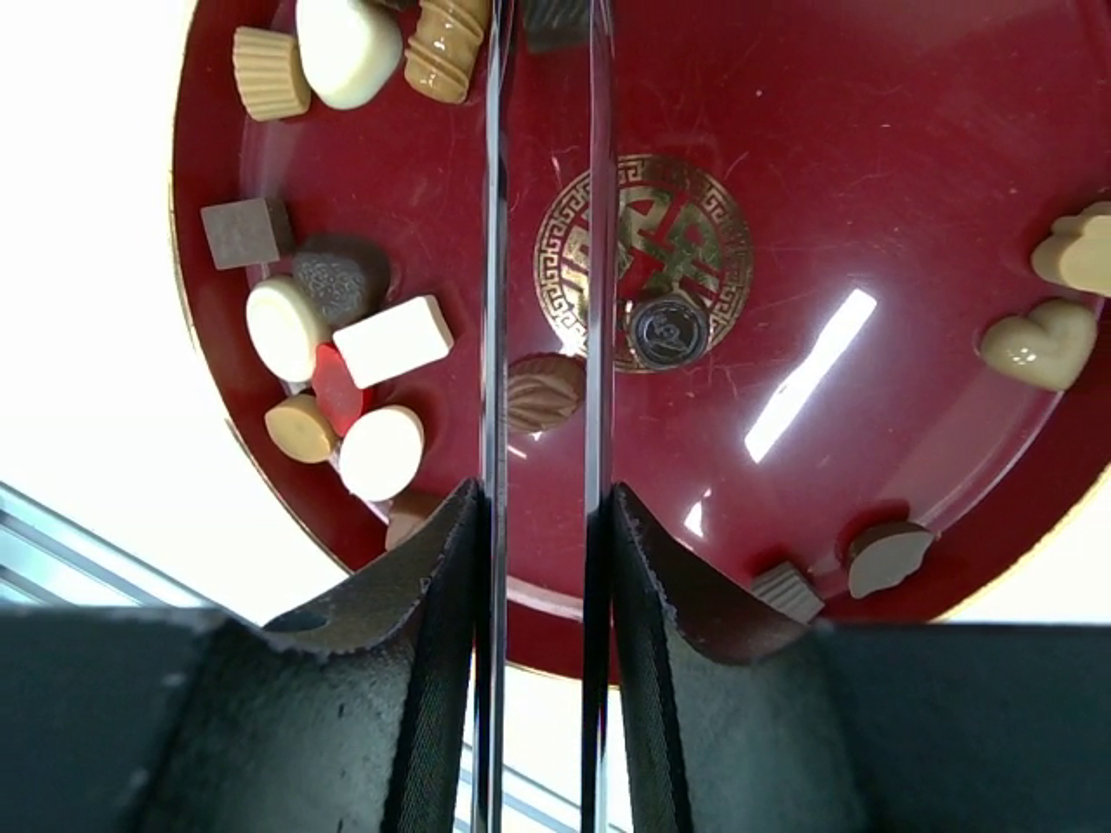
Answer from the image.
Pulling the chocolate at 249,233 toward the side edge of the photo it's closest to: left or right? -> left
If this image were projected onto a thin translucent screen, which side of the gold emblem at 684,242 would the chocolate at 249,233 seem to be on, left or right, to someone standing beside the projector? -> left
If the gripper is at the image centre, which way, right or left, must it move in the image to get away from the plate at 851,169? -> left
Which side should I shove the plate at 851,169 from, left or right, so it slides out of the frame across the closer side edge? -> left
